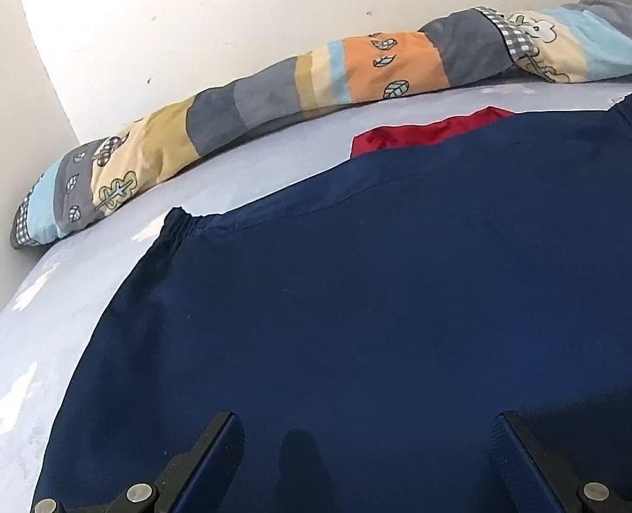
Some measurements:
1. depth from camera for the red cloth at (425, 133)
Answer in metres.
about 0.338 metres
2. Which is at a greater distance from the camera, the spot at (613, 385) or the rolled patchwork quilt at (348, 73)?
the rolled patchwork quilt at (348, 73)
3. How much distance lies between the red cloth at (425, 133) and the navy garment at (431, 347), point to point? Answer in metres.
about 0.263 metres
